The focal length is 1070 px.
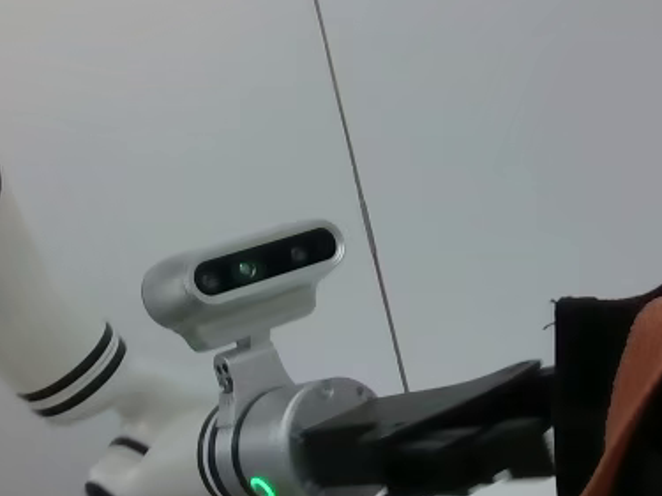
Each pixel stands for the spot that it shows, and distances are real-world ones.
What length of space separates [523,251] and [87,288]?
0.36 m

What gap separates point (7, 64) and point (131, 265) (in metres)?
0.18

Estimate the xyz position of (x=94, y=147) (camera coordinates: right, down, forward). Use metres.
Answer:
(-0.186, -0.079, 0.852)

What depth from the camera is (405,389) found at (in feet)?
2.95

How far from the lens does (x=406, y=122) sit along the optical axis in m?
0.88

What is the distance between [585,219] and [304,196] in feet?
0.79

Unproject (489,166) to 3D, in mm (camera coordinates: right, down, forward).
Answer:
(133, -68, 889)

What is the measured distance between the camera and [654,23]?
896 mm

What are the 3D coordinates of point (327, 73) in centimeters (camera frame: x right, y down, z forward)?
(-0.3, -14.2, 86.8)

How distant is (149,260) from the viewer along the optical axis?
86.3cm

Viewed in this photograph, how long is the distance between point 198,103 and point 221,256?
0.36m

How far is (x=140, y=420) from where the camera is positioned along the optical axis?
0.60 metres

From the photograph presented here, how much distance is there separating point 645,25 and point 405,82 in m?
0.21

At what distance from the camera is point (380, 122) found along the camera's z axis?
2.872ft

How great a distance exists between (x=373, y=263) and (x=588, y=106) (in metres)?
0.23

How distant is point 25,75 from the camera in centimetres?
84.2

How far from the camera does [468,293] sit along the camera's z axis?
896 millimetres

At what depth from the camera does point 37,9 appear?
2.751ft
